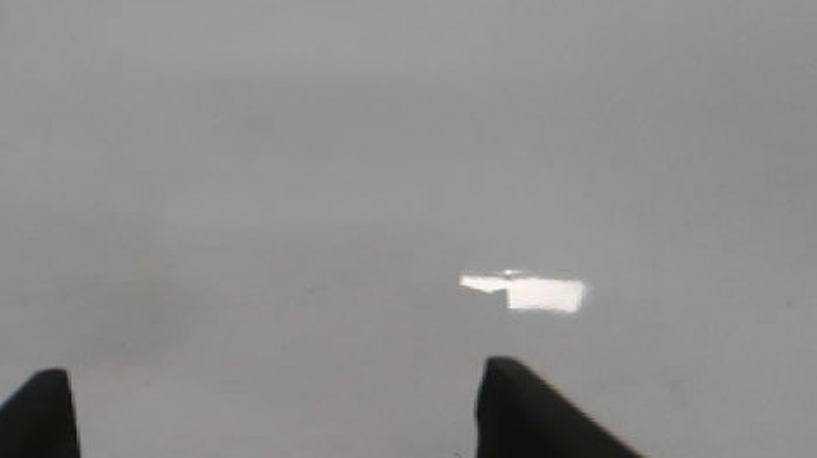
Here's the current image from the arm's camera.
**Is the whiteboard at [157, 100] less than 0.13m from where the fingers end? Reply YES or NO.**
NO

